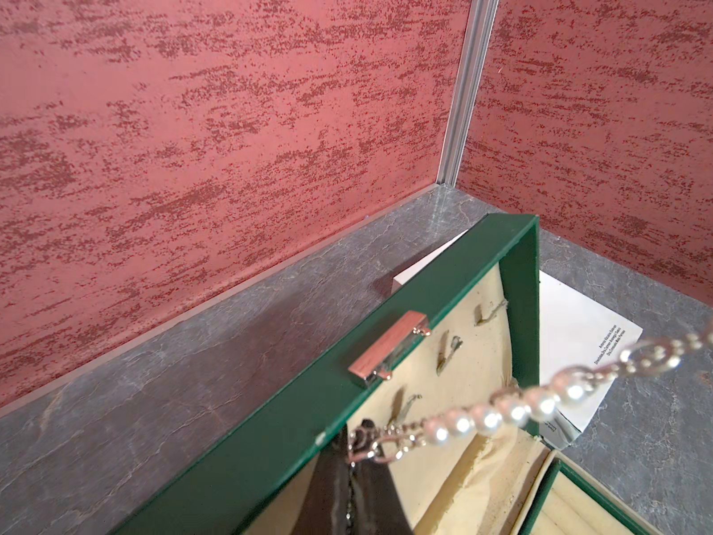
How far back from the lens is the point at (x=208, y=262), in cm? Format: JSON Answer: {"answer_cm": 39.7}
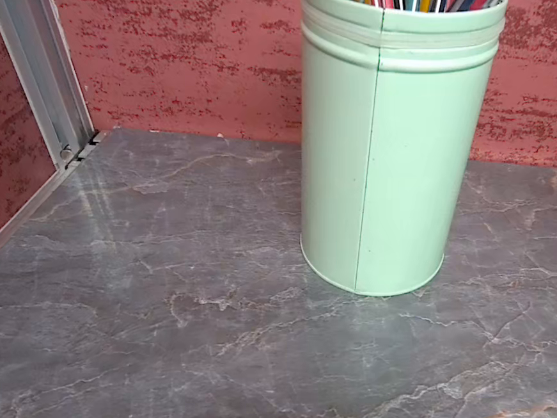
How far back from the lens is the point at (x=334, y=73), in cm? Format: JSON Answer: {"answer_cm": 21.1}
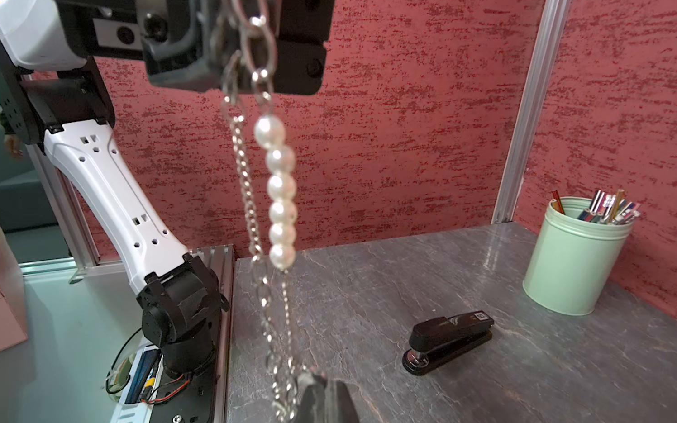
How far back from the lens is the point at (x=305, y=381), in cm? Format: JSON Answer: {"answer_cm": 9.3}
